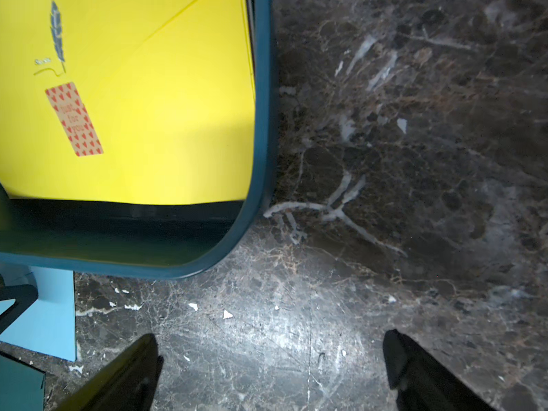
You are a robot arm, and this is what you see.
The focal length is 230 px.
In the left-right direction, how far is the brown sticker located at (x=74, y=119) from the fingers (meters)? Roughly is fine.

0.12m left

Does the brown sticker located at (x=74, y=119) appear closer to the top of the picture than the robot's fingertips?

yes

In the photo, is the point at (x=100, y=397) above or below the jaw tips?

below

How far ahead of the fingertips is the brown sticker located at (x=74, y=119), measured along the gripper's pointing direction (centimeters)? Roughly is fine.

approx. 8cm

